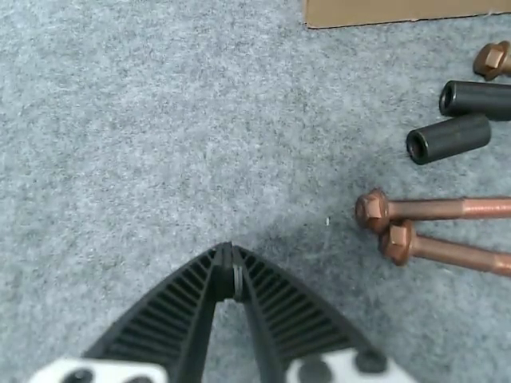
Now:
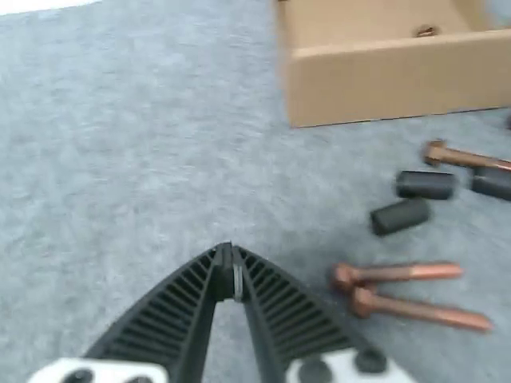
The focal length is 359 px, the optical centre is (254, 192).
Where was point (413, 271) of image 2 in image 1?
[462, 208]
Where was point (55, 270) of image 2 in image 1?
[11, 199]
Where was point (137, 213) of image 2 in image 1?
[114, 131]
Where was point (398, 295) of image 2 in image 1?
[443, 236]
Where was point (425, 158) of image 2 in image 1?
[480, 67]
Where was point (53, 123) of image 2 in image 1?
[10, 21]
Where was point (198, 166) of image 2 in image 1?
[189, 75]
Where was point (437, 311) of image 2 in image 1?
[492, 255]
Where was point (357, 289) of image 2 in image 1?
[392, 228]
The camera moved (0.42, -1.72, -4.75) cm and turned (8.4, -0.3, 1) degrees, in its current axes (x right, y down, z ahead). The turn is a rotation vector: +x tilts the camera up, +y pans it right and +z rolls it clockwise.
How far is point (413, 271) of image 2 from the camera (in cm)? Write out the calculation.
In image 1: (462, 208)
Lens distortion: small
Without the rotation = (462, 208) rotated by (-8.4, 0.3, -1) degrees = (469, 258)
Shift in x = 469 − 413 = 56 px
Pixels from centre = 469 − 254 = 215 px
Depth = (focal length × move right − pixels from centre × move ahead) / shift = (359 × 0.42 − 215 × (-4.75)) / 56 = (150.78 − (-1021.25)) / 56 = 1172.03 / 56 = 20.9 cm
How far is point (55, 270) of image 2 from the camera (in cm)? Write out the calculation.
In image 1: (11, 199)
Lens distortion: small
Without the rotation = (11, 199) rotated by (-8.4, 0.3, -1) degrees = (11, 256)
Shift in x = 11 − 55 = -44 px
Pixels from centre = 11 − 254 = -243 px
Depth = (focal length × move right − pixels from centre × move ahead) / shift = (359 × 0.42 − (-243) × (-4.75)) / (-44) = (150.78 − 1154.25) / (-44) = -1003.47 / (-44) = 22.8 cm
